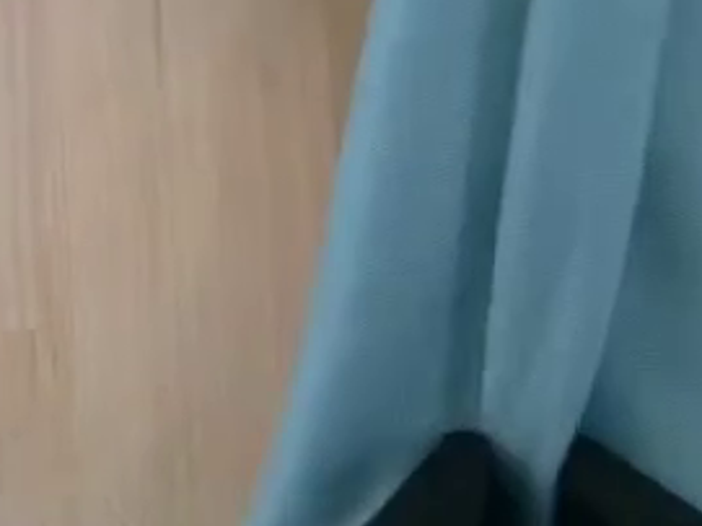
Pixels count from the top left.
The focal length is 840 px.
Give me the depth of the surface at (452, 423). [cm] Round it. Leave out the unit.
11
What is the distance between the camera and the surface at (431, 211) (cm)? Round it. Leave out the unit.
11
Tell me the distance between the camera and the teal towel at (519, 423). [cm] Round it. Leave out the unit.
10
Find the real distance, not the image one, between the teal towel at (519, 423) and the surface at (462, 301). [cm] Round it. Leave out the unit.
2
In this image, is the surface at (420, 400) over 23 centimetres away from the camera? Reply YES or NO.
NO
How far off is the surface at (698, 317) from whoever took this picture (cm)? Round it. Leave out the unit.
10
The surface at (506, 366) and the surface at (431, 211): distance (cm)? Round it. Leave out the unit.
2
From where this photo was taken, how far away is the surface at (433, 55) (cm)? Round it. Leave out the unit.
11
